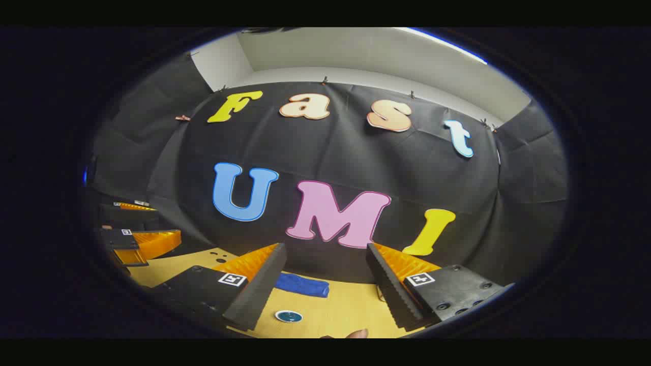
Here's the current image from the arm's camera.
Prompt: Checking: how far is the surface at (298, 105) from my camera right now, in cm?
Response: Estimated at 59.6 cm.

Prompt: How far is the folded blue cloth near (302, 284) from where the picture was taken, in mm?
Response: Close to 594 mm.

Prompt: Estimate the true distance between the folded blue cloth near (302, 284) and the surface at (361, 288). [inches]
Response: Best guess: 11.6 in.

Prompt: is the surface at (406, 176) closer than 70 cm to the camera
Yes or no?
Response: yes

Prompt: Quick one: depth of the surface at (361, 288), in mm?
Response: I'd estimate 618 mm.

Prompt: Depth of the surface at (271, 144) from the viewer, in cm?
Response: 58.4 cm.

